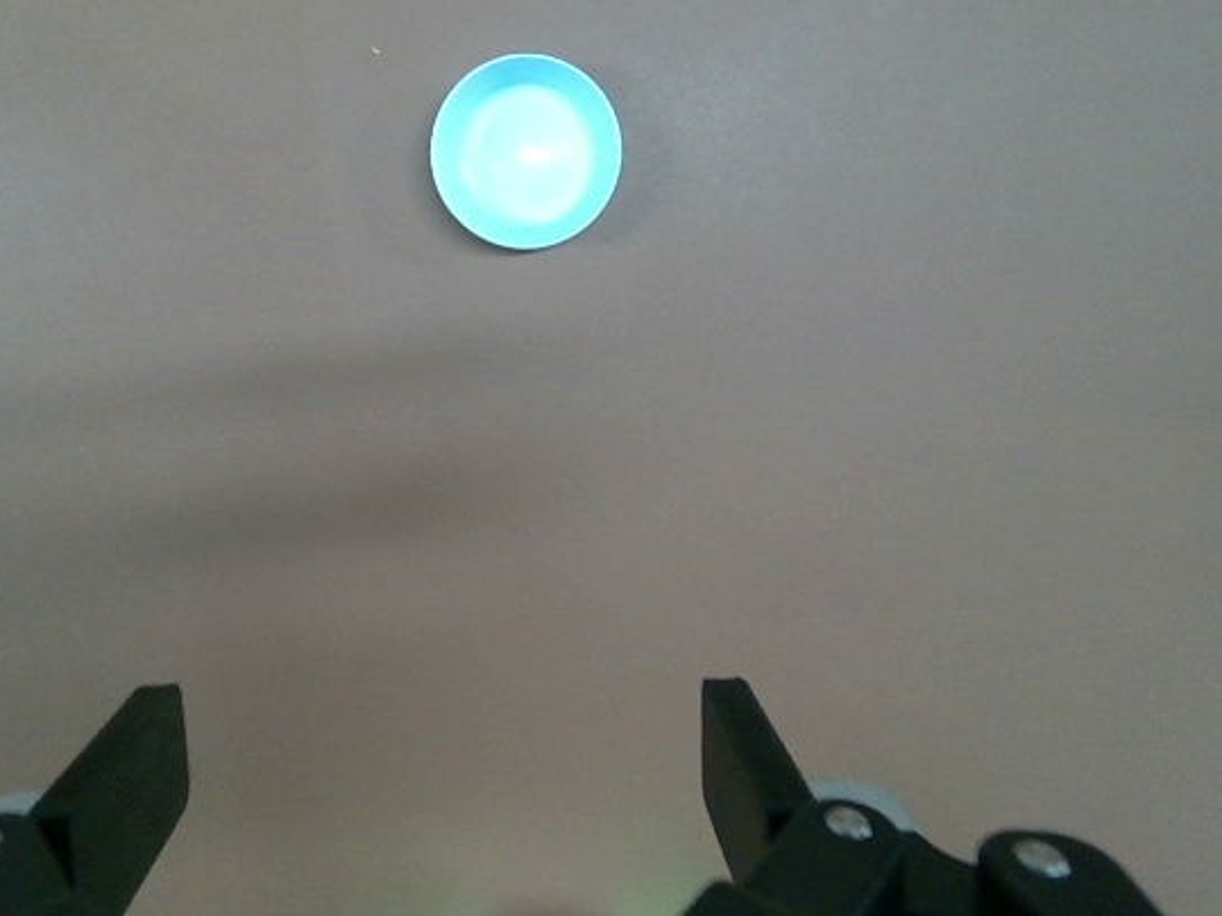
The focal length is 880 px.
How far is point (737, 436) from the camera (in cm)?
61.9
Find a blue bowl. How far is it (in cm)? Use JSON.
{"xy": [524, 153], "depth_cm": 59.1}
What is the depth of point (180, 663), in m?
0.67
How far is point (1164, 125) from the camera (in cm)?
56.9
